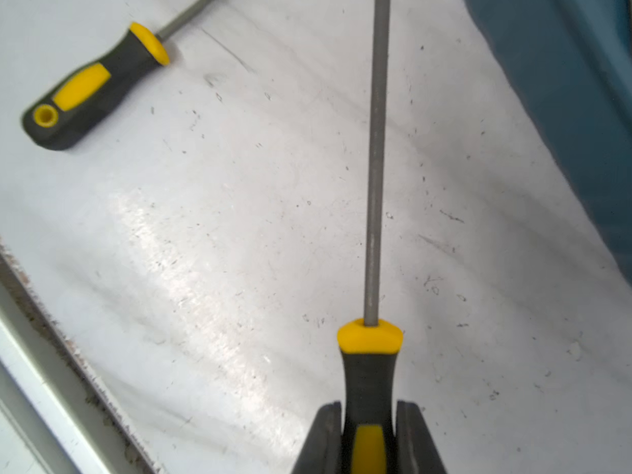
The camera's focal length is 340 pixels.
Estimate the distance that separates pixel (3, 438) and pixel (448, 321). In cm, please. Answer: 18.9 centimetres
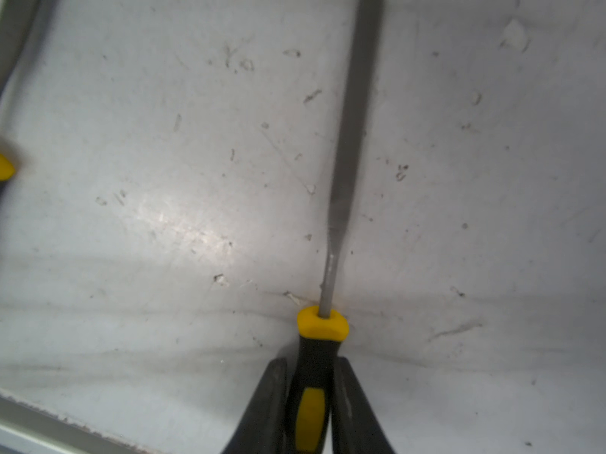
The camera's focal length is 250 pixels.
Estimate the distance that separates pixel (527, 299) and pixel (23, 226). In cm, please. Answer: 17.3 centimetres
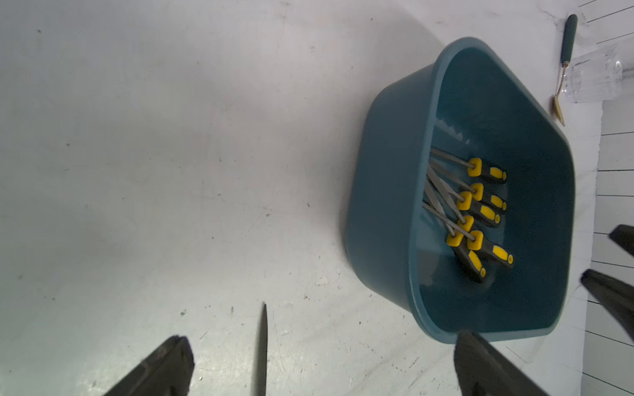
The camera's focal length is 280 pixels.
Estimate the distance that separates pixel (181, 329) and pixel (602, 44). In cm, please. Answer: 85.7 centimetres
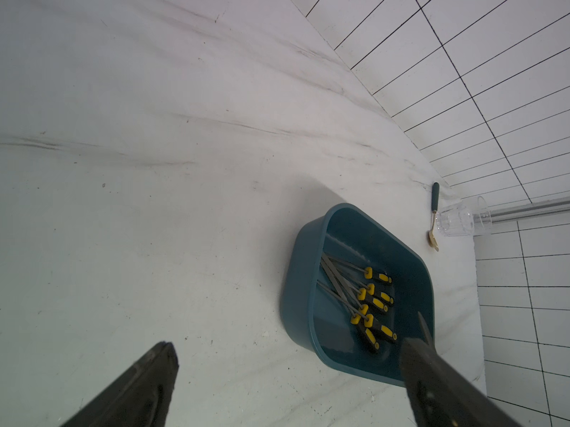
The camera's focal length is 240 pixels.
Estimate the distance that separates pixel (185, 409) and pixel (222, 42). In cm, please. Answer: 37.0 centimetres
